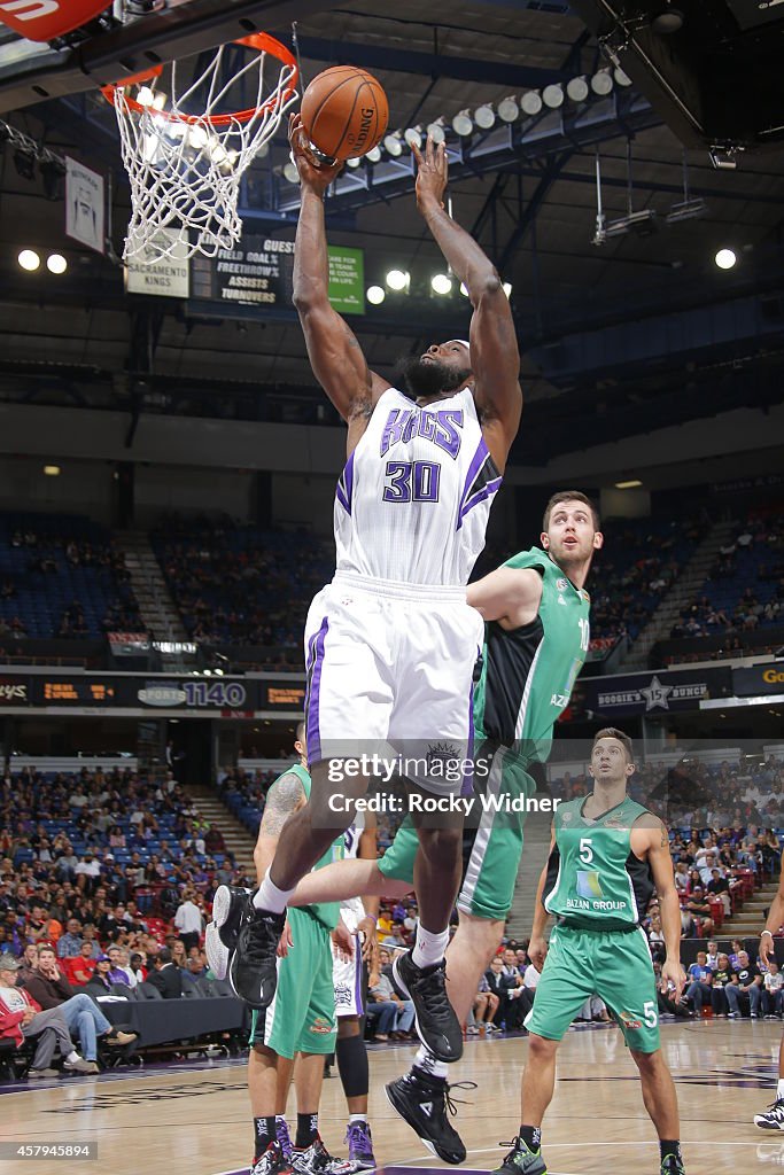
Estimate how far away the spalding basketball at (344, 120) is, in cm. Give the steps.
Opposite edges: (342, 65), (342, 163)
Physical span ≈ 31.9 cm
Apparent span = 163 − 65 = 98 px
Focal length ≈ 1300 px
Depth = focal length × physical span / apparent span = 1300 × 31.9 / 98 = 423.2 cm
